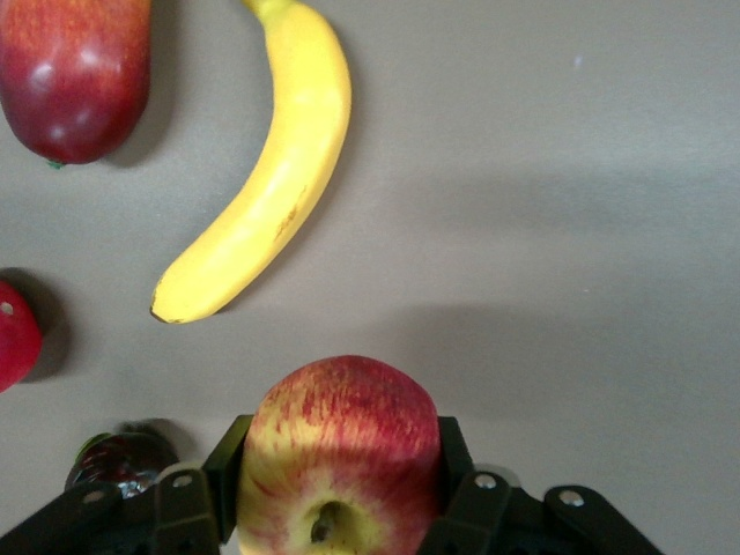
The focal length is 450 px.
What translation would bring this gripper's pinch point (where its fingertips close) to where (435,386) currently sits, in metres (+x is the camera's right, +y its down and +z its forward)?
(0.048, 0.001, 0.109)

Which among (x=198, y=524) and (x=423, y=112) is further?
(x=423, y=112)

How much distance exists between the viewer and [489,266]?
25.7 centimetres

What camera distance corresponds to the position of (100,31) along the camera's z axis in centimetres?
20.2

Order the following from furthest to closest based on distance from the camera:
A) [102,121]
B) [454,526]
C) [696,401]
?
[696,401]
[102,121]
[454,526]

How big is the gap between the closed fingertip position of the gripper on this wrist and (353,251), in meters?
0.126

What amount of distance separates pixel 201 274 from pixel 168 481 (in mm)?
137

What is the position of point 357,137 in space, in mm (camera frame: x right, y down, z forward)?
(-9, -81, 249)

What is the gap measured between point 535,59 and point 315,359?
209mm

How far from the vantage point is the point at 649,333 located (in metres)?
0.258

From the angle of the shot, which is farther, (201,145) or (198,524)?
(201,145)

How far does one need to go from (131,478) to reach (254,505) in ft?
0.556

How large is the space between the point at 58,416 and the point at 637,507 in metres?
0.379

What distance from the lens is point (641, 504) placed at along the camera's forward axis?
0.278 metres

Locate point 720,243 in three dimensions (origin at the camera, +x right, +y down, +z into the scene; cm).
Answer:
(19.2, -2.2, 24.6)

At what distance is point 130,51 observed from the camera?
0.699ft

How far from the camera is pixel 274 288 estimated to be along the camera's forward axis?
26.9 cm

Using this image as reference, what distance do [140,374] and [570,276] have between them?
270 millimetres

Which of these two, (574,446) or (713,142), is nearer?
(713,142)

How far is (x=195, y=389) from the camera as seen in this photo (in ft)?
0.932

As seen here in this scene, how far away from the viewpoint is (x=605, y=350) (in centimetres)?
26.2

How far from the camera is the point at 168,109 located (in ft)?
0.830

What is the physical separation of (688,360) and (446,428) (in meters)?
0.195

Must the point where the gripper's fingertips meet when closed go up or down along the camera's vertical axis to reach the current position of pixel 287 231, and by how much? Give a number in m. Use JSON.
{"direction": "up", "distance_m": 0.088}

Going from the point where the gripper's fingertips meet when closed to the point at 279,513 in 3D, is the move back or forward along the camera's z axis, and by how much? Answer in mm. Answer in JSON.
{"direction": "back", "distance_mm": 42}

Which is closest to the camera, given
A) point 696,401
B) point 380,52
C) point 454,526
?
point 454,526

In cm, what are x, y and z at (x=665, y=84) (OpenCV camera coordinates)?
(15.3, -10.4, 23.3)
